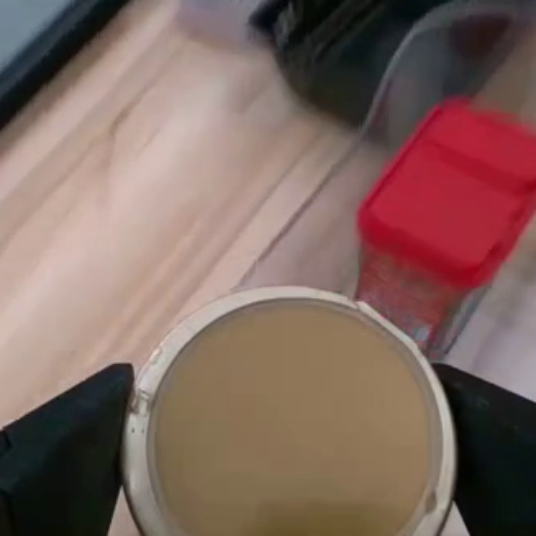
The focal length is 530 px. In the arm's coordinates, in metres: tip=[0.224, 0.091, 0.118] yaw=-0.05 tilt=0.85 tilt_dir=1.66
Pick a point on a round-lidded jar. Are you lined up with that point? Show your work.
Round-lidded jar: pixel (282, 441)
Going straight down, the gripper lands at: (282, 392)
Gap right in the picture ≈ 0.001 m
Gap up in the picture ≈ -0.013 m
Picture right, in the arm's axes = (cos(yaw), sin(yaw)) = (cos(-0.05), sin(-0.05)) = (0.999, -0.050)
Picture up, in the arm's axes = (-sin(yaw), cos(yaw)) = (0.050, 0.999)
Move = gap right * picture right + gap up * picture up = 0.001 * (0.999, -0.050) + (-0.013) * (0.050, 0.999) = (0.000, -0.013) m
Goal = tip + move = (0.224, 0.091) + (0.000, -0.013) = (0.224, 0.078) m
Distance to move = sqrt(0.000^2 + (-0.013)^2) = 0.013 m
Lined up (within 0.02 m)? 0.013 < 0.02, so yes
